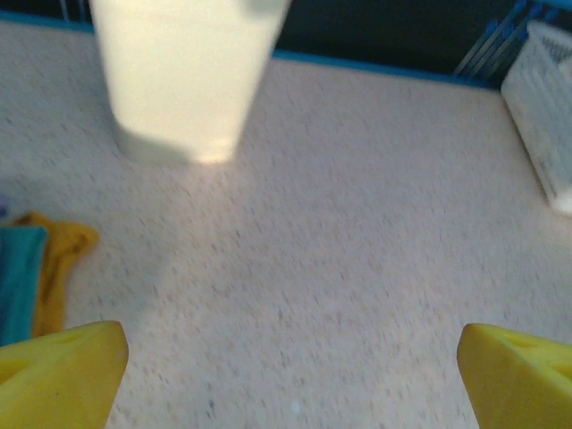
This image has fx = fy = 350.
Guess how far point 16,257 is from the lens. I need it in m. About 0.211 m.
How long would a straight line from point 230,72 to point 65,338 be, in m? About 0.233 m.
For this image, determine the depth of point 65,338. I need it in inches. About 3.1 in.
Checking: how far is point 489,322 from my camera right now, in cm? About 35.7 cm.
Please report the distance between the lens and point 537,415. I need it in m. About 0.065 m.
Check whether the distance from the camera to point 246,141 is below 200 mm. No.
